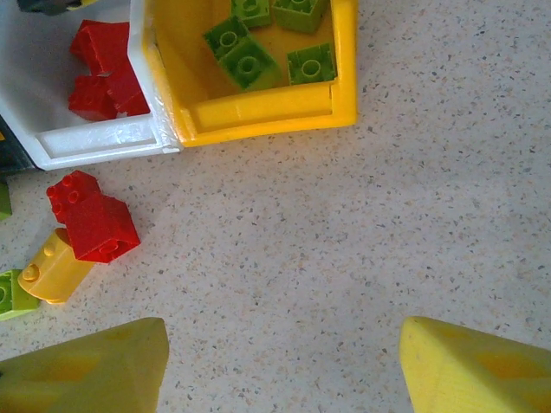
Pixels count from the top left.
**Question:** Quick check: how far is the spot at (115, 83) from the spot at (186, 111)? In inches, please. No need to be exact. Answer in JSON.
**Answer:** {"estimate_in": 3}

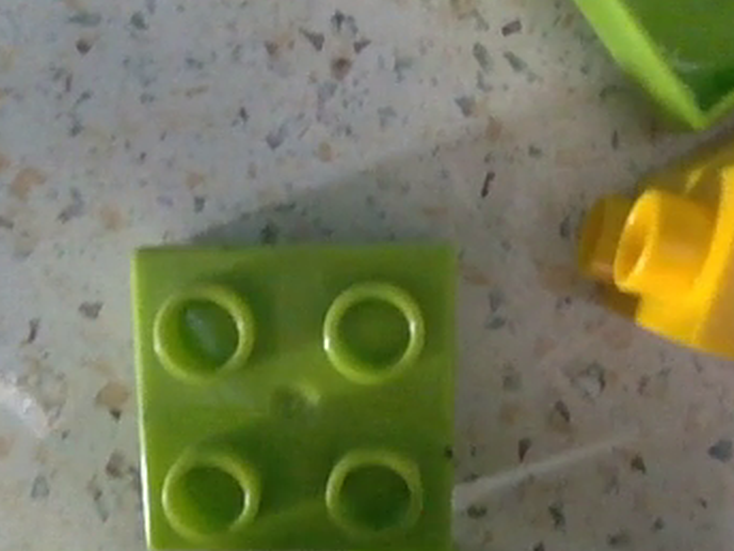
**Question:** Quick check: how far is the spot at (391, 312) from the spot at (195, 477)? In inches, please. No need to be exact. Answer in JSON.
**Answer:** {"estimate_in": 1}

